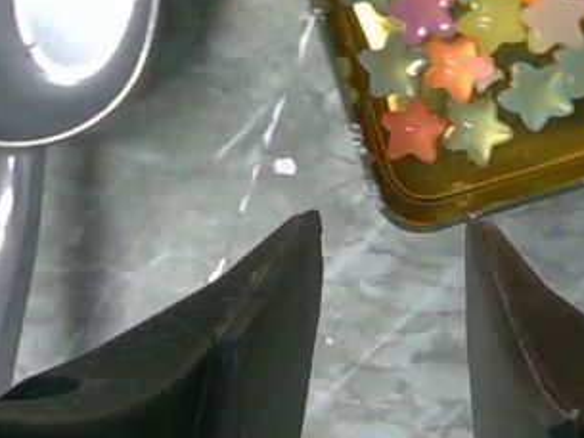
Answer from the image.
**How far is pixel (569, 358) from where the picture was taken?
1. 16.1 centimeters
2. 8.1 centimeters
3. 31.9 centimeters**
2

**What distance separates pixel (569, 358) from pixel (278, 136)?
1. 20.1 centimeters
2. 33.2 centimeters
3. 54.7 centimeters**
1

**is the camera less than 20 centimeters away from pixel (563, 152)
1. Yes
2. No**
2

